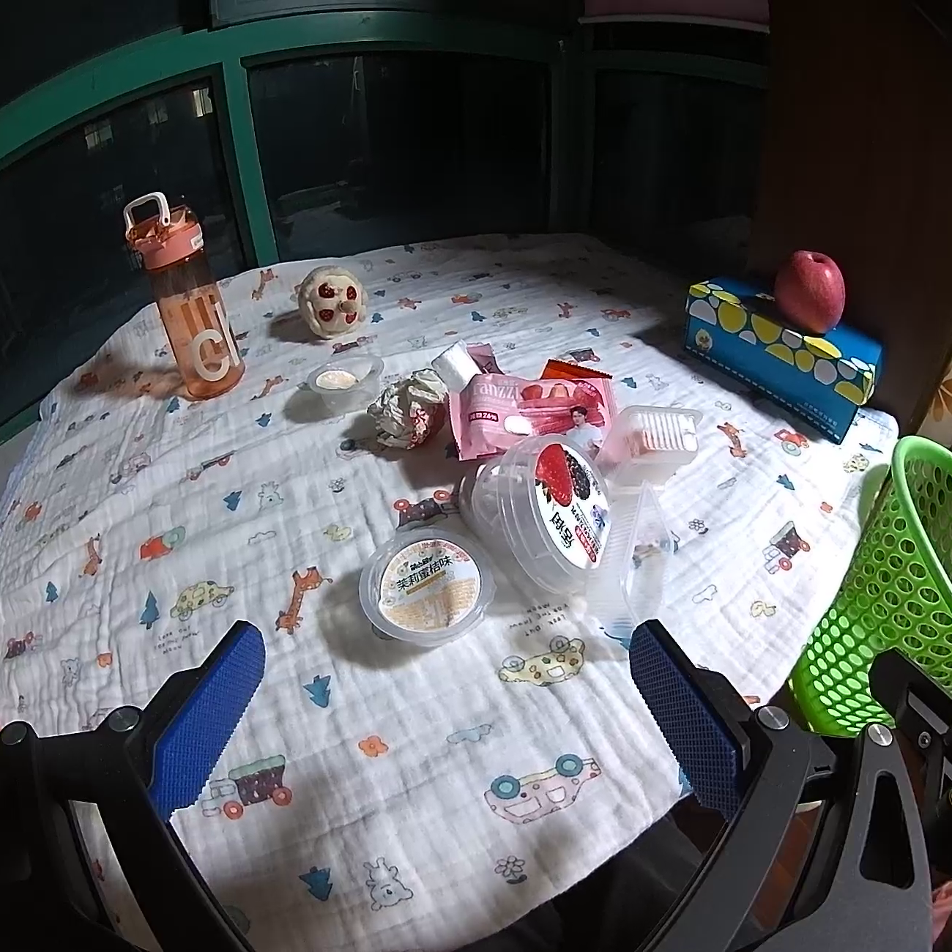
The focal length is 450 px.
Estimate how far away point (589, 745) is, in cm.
19.2
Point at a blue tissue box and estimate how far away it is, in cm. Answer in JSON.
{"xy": [819, 378], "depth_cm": 31.2}
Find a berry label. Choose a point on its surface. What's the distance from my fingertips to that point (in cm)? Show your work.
Where the fingertips would meet: pixel (441, 615), depth ≈ 13.1 cm
Berry label: pixel (572, 500), depth ≈ 24.6 cm
Forward = object depth - fingertip depth = 24.6 - 13.1 = 11.5 cm
Right of the fingertips ≈ 7.3 cm
Down from the fingertips ≈ -3.3 cm
Straight-line distance = sqrt(forward^2 + right^2 + down^2) = sqrt(11.5^2 + 7.3^2 + (-3.3)^2) = 14.0 cm
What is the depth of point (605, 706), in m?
0.206
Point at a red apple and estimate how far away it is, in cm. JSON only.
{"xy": [803, 305], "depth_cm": 30.1}
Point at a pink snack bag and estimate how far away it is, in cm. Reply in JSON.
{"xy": [499, 411], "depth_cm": 31.8}
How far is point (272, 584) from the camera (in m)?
0.280
